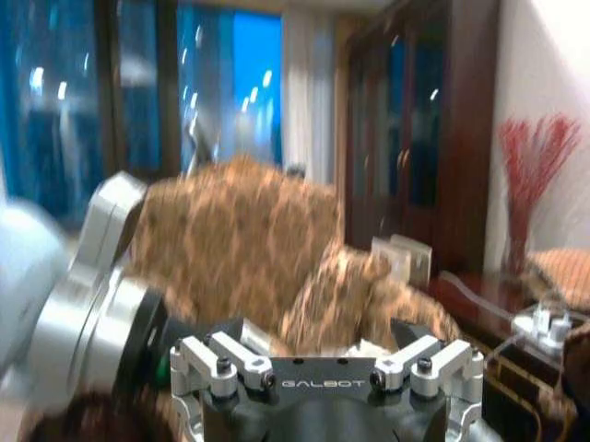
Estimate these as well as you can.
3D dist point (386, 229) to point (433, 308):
1.73 m
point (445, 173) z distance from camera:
2.06 m
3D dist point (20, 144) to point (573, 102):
4.13 m
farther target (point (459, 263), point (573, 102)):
Point (459, 263)
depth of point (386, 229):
2.68 m
